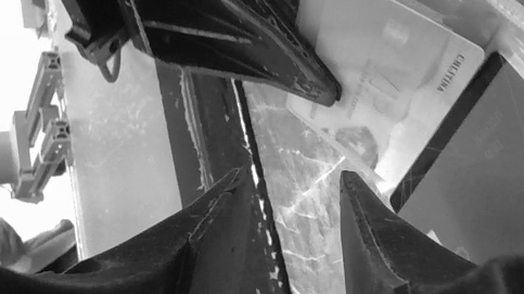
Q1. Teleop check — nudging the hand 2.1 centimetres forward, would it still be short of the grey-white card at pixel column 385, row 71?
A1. Yes.

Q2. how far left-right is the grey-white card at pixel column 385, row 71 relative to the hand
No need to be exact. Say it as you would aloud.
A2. Three centimetres right.

